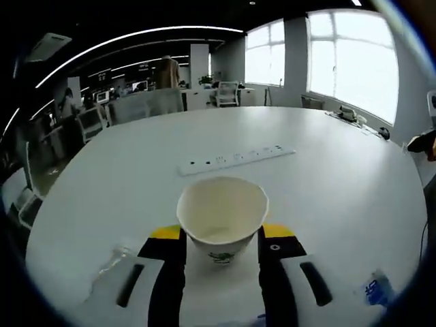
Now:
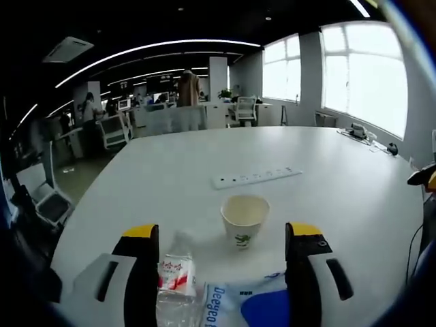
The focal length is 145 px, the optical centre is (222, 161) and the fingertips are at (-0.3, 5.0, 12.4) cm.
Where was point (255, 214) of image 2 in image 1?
[231, 207]
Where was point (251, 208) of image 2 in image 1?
[224, 195]
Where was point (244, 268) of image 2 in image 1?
[227, 295]
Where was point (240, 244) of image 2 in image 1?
[219, 262]
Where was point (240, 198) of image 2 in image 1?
[209, 183]
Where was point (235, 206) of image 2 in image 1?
[202, 195]
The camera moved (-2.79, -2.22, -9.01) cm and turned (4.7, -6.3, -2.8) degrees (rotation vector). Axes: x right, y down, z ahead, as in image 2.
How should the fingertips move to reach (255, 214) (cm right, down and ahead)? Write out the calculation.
Same point in image 1: (231, 207)
Lens distortion: too large to triangulate
Estimated depth: about 21.1 cm
Right of the camera: about 5.2 cm
Down from the camera: about 8.3 cm
Offset = (right, down, depth) - fingertips = (5.2, 8.3, 21.1) - (-0.3, 5.0, 12.4) = (5.5, 3.3, 8.7) cm
If I closed now, would that point be between the fingertips? no
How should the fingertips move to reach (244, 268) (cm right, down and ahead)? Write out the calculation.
Same point in image 1: (227, 295)
Lens distortion: too large to triangulate
Estimated depth: about 17.9 cm
Right of the camera: about 3.4 cm
Down from the camera: about 16.7 cm
Offset = (right, down, depth) - fingertips = (3.4, 16.7, 17.9) - (-0.3, 5.0, 12.4) = (3.7, 11.7, 5.5) cm
If I closed now, would that point be between the fingertips? no
